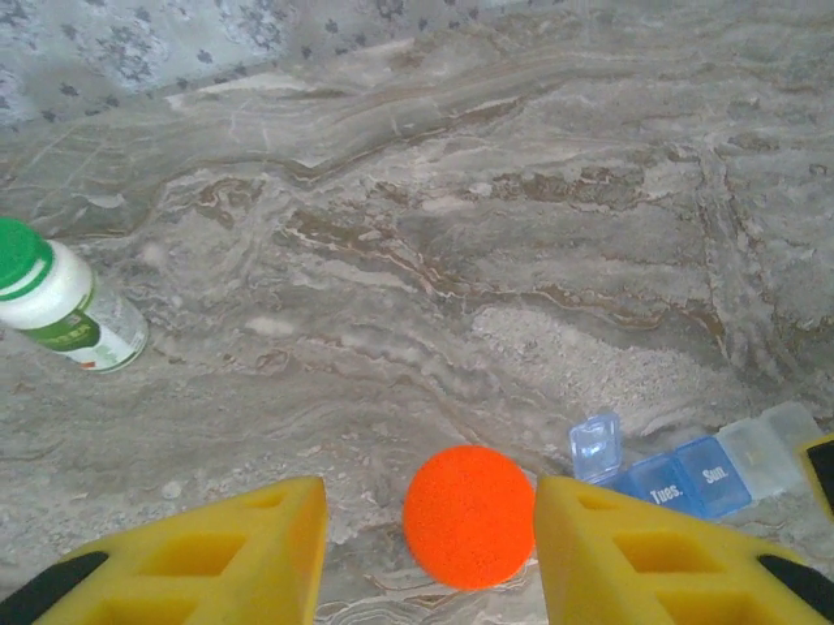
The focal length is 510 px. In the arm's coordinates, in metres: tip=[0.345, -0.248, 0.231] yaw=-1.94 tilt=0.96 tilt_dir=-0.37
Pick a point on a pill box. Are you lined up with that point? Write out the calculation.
Pill box: pixel (678, 475)
Where the gripper would land if it went straight down: (430, 551)
Gap right in the image ≈ 0.134 m
Gap up in the image ≈ 0.043 m
Image right, in the arm's axes = (cos(yaw), sin(yaw)) = (cos(-1.94), sin(-1.94)) = (-0.361, -0.933)
Image up, in the arm's axes = (-sin(yaw), cos(yaw)) = (0.933, -0.361)
Move = gap right * image right + gap up * image up = 0.134 * (-0.361, -0.933) + 0.043 * (0.933, -0.361) = (-0.008, -0.141) m
Goal = tip + move = (0.345, -0.248) + (-0.008, -0.141) = (0.337, -0.389) m
Length of the move = sqrt((-0.008)^2 + (-0.141)^2) = 0.141 m
Lined up (within 0.02 m)? 0.141 >= 0.02, so no
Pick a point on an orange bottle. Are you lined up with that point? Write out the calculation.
Orange bottle: pixel (469, 514)
Where the gripper would land if it went straight down: (430, 551)
Gap right in the image ≈ 0.015 m
Gap up in the image ≈ 0.012 m
Image right, in the arm's axes = (cos(yaw), sin(yaw)) = (cos(-1.94), sin(-1.94)) = (-0.361, -0.933)
Image up, in the arm's axes = (-sin(yaw), cos(yaw)) = (0.933, -0.361)
Move = gap right * image right + gap up * image up = 0.015 * (-0.361, -0.933) + 0.012 * (0.933, -0.361) = (0.006, -0.018) m
Goal = tip + move = (0.345, -0.248) + (0.006, -0.018) = (0.351, -0.266) m
Length of the move = sqrt(0.006^2 + (-0.018)^2) = 0.019 m
Lined up (within 0.02 m)? 0.019 < 0.02, so yes
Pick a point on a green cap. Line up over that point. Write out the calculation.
Green cap: pixel (21, 255)
Where the gripper would land if it went straight down: (430, 551)
Gap right in the image ≈ -0.198 m
Gap up in the image ≈ 0.129 m
Image right, in the arm's axes = (cos(yaw), sin(yaw)) = (cos(-1.94), sin(-1.94)) = (-0.361, -0.933)
Image up, in the arm's axes = (-sin(yaw), cos(yaw)) = (0.933, -0.361)
Move = gap right * image right + gap up * image up = -0.198 * (-0.361, -0.933) + 0.129 * (0.933, -0.361) = (0.192, 0.138) m
Goal = tip + move = (0.345, -0.248) + (0.192, 0.138) = (0.537, -0.110) m
Length of the move = sqrt(0.192^2 + 0.138^2) = 0.236 m
Lined up before moving (within 0.02 m)? 0.236 >= 0.02, so no
